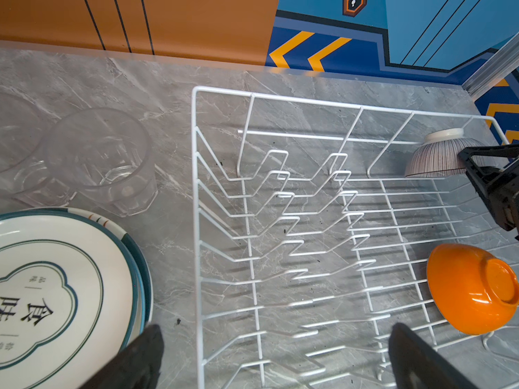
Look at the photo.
From the camera's view, to sweep the tumblers near (104, 159) away from the gripper, do you sweep to the right?
Answer: no
Measuring sideways from the orange bowl near (469, 288), which edge of the frame, right or left, could a ruler reach only in the longest distance?
Answer: left
With x growing to the right, is centre_x minus the orange bowl near (469, 288)'s x greater than zero?
Answer: no
